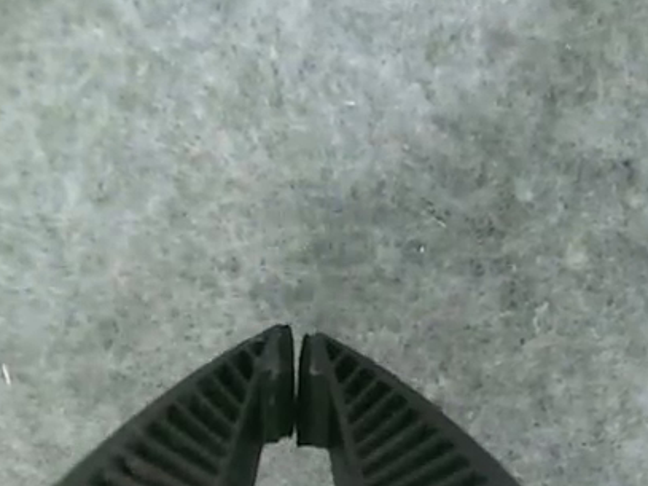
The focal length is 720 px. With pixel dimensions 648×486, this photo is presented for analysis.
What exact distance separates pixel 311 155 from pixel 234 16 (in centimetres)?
3.1

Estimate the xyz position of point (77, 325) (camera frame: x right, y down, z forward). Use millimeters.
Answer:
(-48, 16, 143)

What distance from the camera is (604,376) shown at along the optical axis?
0.151m

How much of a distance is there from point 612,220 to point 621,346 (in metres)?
0.027

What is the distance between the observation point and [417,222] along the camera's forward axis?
0.478 feet

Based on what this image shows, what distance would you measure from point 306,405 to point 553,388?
5.9 centimetres

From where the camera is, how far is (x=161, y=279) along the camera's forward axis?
0.143 metres

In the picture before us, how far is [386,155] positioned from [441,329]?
1.48 inches

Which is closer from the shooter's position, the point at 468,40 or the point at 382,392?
the point at 382,392

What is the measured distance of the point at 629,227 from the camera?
0.490 feet

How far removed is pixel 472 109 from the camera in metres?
0.145

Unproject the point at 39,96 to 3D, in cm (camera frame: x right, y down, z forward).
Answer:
(-5.4, -2.8, 13.9)

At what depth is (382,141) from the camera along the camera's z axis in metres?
0.144

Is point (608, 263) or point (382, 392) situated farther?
point (608, 263)

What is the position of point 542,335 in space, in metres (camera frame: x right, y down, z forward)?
(0.046, 0.019, 0.150)

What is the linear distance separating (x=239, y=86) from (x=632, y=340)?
9.8 cm

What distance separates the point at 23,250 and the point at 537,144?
0.342 ft

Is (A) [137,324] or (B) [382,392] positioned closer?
(B) [382,392]

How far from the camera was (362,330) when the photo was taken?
0.147m

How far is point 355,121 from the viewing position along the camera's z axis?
144 mm

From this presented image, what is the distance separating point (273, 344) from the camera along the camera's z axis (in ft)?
0.413
